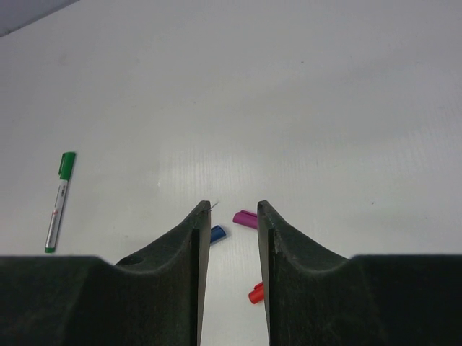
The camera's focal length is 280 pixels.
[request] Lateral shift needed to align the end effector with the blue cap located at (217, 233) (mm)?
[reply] left 17 millimeters
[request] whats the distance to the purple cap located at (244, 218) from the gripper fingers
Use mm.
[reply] 131 millimeters
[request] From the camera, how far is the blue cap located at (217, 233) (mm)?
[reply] 285 millimeters
